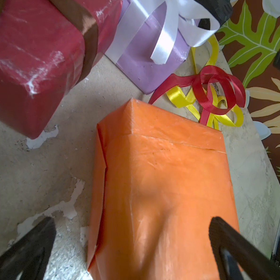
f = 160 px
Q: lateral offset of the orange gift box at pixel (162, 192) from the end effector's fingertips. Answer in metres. Maybe 0.02 metres right.
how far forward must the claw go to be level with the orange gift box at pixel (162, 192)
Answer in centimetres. 2 centimetres from the fingertips.
